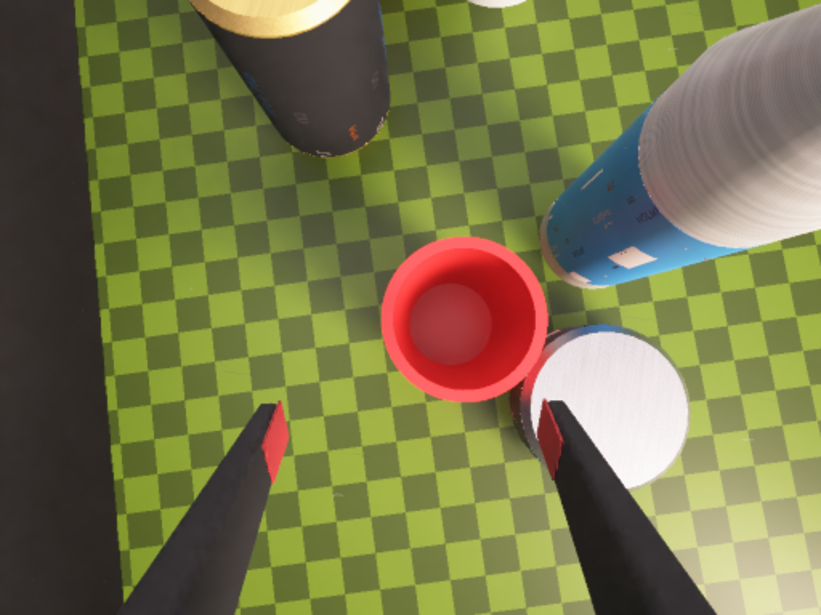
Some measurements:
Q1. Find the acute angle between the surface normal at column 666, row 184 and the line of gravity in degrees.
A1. ~90°.

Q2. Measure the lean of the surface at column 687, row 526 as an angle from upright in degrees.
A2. ~90°.

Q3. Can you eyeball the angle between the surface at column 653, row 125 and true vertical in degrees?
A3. ~0°.

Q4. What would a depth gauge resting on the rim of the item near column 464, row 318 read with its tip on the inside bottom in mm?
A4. ~71 millimeters.

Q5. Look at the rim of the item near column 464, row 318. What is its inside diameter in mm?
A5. ~59 millimeters.

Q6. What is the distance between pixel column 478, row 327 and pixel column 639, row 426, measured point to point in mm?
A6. ~94 millimeters.

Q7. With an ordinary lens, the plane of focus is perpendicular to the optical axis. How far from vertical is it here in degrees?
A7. ~86°.

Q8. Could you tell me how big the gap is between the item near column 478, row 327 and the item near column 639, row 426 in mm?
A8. ~13 millimeters.

